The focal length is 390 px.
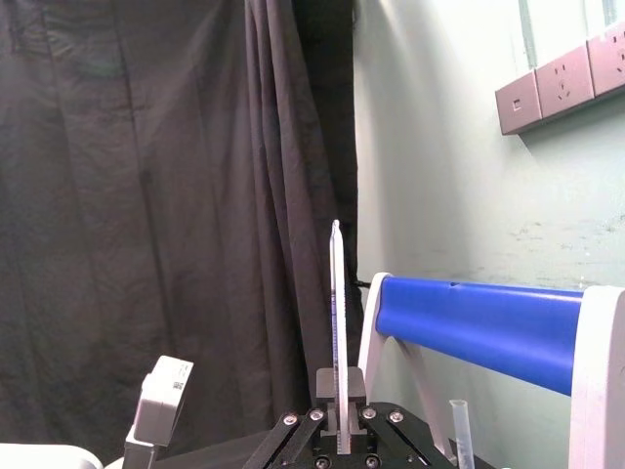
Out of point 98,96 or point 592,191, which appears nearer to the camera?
point 592,191

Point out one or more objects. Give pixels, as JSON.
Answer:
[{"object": "thermometer", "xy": [336, 321]}]

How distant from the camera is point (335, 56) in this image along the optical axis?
3.881ft

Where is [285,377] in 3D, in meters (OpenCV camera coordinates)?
(-0.079, 0.351, 0.984)

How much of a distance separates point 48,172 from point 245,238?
0.58 metres

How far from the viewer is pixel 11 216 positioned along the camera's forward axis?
1056mm

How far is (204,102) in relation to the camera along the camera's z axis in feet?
3.72

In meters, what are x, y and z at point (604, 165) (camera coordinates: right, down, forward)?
(0.443, -0.115, 0.585)

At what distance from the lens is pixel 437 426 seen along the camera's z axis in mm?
519

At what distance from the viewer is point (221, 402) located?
44.37 inches

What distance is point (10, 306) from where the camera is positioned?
1053 millimetres

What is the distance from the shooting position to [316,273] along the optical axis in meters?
0.88

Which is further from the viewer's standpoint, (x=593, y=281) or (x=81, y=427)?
(x=81, y=427)

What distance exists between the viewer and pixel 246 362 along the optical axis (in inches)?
43.92

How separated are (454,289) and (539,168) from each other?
1.493 feet

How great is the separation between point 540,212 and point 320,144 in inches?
19.51

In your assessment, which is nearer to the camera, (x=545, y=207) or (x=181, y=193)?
(x=545, y=207)

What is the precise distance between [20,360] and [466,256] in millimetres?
1215
